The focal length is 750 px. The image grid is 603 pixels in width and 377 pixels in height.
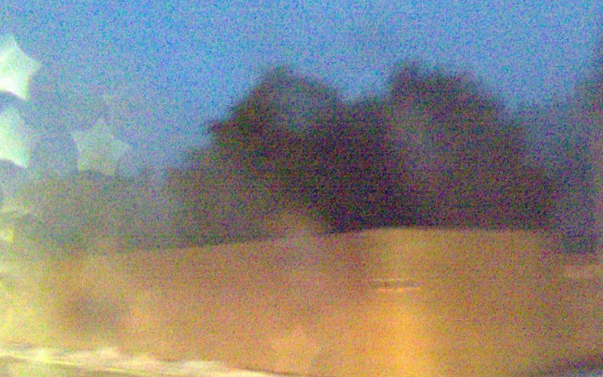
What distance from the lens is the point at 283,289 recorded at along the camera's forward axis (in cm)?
966

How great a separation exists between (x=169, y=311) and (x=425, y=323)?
15.0 ft

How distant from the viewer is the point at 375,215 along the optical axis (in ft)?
53.6

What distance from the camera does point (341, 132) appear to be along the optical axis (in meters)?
17.6

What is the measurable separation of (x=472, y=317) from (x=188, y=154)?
10.1 meters

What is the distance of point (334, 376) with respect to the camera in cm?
891

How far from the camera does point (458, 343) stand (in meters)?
9.11

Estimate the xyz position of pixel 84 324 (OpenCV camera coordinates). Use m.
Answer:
(-3.99, 2.45, 13.98)

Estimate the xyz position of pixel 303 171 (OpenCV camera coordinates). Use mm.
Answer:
(68, -327, 16061)

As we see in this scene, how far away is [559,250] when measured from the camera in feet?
35.3

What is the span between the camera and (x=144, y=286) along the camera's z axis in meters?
12.4

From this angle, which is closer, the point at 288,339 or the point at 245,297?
the point at 288,339

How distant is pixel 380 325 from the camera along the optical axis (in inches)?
331

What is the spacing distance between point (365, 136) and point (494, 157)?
4735mm

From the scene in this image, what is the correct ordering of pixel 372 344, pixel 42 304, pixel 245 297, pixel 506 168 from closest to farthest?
pixel 372 344 → pixel 245 297 → pixel 42 304 → pixel 506 168

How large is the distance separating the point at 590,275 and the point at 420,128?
891 centimetres

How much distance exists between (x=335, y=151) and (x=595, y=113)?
689 cm

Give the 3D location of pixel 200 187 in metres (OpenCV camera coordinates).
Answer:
(-2.15, -0.01, 16.46)

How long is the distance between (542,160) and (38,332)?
47.4 ft

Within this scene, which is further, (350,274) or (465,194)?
(465,194)

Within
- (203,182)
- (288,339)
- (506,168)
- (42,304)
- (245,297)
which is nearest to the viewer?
(288,339)

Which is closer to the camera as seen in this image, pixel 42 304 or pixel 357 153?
pixel 42 304

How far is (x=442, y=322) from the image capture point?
354 inches
